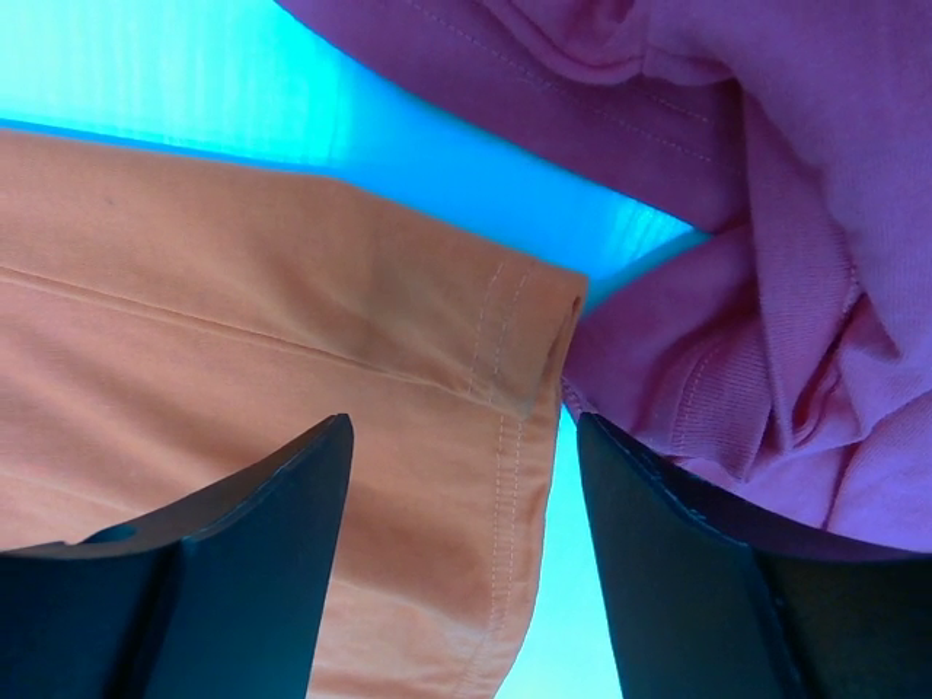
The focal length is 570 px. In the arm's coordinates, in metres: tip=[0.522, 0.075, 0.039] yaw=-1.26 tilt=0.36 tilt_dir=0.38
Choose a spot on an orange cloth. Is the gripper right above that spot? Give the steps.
Orange cloth: pixel (198, 306)
Going straight down, the gripper lands at: (463, 407)
Error right in the picture ≈ -0.073 m
Error up in the picture ≈ 0.025 m
Picture right, in the arm's axes = (cos(yaw), sin(yaw)) = (cos(-1.26), sin(-1.26)) = (0.306, -0.952)
Picture up, in the arm's axes = (-sin(yaw), cos(yaw)) = (0.952, 0.306)
Move = error right * picture right + error up * picture up = -0.073 * (0.306, -0.952) + 0.025 * (0.952, 0.306) = (0.001, 0.077) m
Target = tip + move = (0.522, 0.075) + (0.001, 0.077) = (0.523, 0.152) m
Distance to move = sqrt(0.001^2 + 0.077^2) = 0.077 m
Lined up (within 0.02 m)? 0.077 >= 0.02, so no
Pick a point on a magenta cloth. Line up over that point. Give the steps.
Magenta cloth: pixel (765, 357)
Going straight down, the gripper lands at: (463, 407)
Error right in the picture ≈ 0.071 m
Error up in the picture ≈ 0.024 m
Picture right, in the arm's axes = (cos(yaw), sin(yaw)) = (cos(-1.26), sin(-1.26)) = (0.306, -0.952)
Picture up, in the arm's axes = (-sin(yaw), cos(yaw)) = (0.952, 0.306)
Move = error right * picture right + error up * picture up = 0.071 * (0.306, -0.952) + 0.024 * (0.952, 0.306) = (0.045, -0.060) m
Target = tip + move = (0.522, 0.075) + (0.045, -0.060) = (0.567, 0.015) m
Distance to move = sqrt(0.045^2 + (-0.060)^2) = 0.075 m
Lined up already (within 0.02 m)? 0.075 >= 0.02, so no
